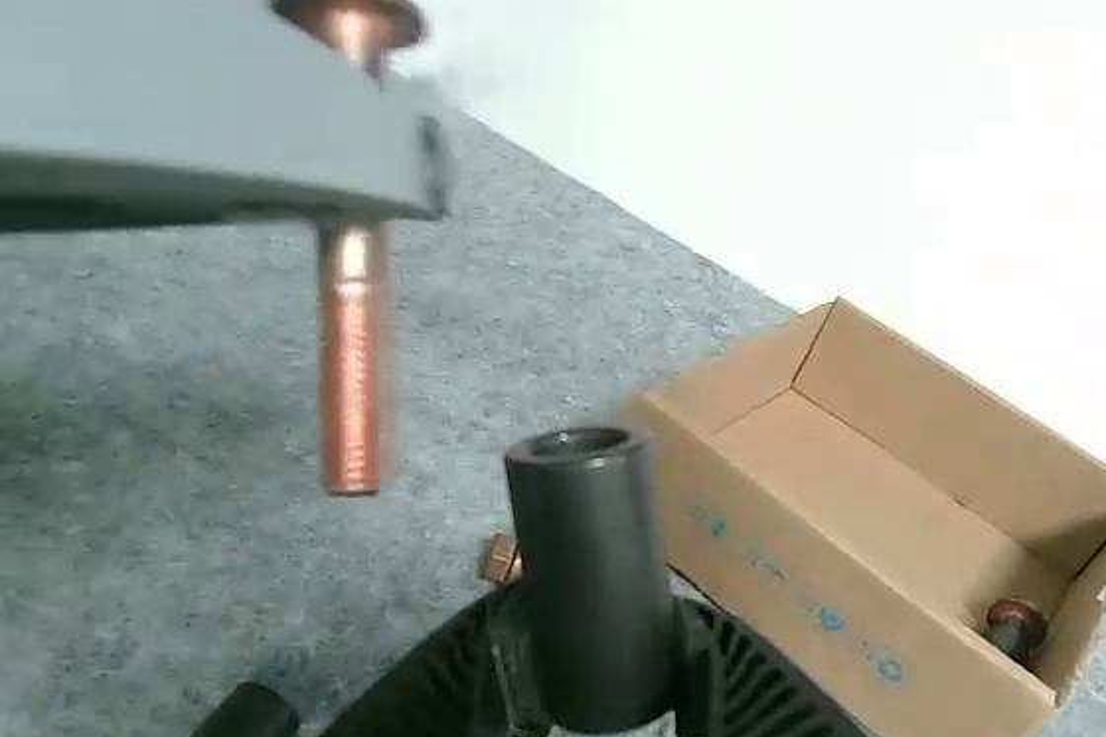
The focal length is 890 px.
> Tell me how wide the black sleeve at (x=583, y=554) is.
17 millimeters
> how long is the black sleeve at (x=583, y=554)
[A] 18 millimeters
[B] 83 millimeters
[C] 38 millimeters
C
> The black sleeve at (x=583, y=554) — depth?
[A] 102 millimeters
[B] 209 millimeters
A
